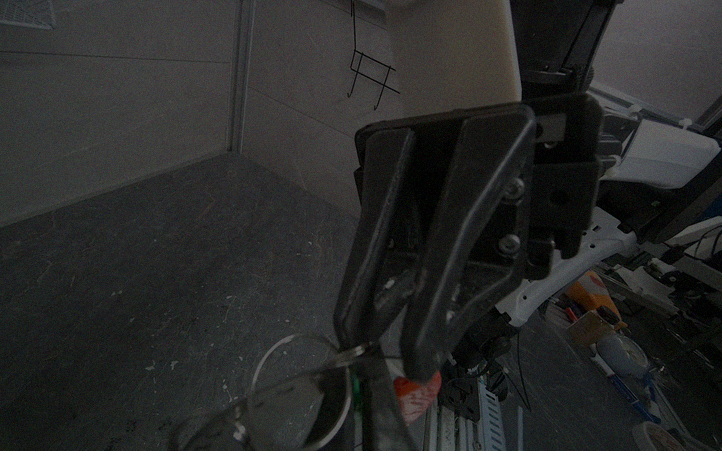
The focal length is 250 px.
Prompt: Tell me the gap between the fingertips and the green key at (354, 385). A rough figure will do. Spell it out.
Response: One inch

